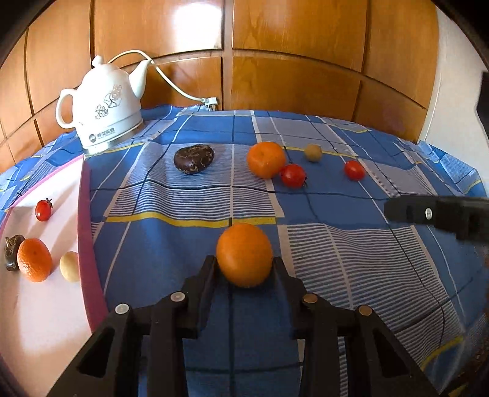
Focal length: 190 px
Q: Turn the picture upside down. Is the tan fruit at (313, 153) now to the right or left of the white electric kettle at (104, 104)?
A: Left.
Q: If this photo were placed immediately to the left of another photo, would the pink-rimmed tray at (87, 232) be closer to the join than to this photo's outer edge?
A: No.
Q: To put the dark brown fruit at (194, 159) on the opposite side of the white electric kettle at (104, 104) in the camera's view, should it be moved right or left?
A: Left.
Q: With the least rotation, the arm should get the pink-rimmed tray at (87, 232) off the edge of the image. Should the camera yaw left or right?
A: Right.
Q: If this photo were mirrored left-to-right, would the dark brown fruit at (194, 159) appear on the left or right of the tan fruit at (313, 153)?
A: Right.
